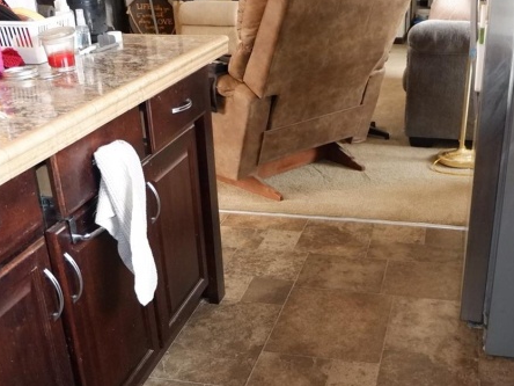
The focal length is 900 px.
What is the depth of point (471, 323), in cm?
256.7
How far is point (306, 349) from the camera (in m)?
2.471
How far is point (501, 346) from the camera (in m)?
2.403
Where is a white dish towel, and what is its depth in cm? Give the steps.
Location: (126, 212)
Opposite edges: (110, 143), (147, 304)
Size in pixels = √((147 − 110)² + (304 − 143)²) = 165 px
Physical size ≈ 34.9 cm
Distance = focal length × physical size ÷ size in pixels = 900 × 34.9 ÷ 165 = 190.4 cm
